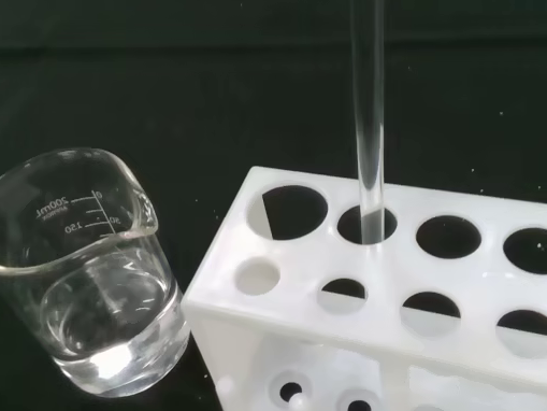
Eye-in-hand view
Operator: How far does the rack at (403, 314) lie from the point of view of this shot in centimetres?
Robot: It's about 21.2 cm away.
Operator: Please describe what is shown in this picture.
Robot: A glass beaker containing a clear liquid stands beside a white rack with round holes, in which a clear glass tube or rod is upright, all against a dark background.
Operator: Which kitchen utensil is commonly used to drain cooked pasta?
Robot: A colander
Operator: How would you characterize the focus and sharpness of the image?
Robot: The image is slightly soft, but the main objects remain clearly recognizable.
Operator: Which is the closer of the two, the spot at pixel (543, 113) or the spot at pixel (16, 103)?
Robot: The spot at pixel (543, 113) sits closer.
Operator: how far away is the spot at pixel (543, 113) from the rack at (403, 314)
Use centimetres.
Robot: Roughly 23.6 cm.
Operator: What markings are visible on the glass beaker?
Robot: The beaker bears white graduation lines and numbers, which appear mirrored.
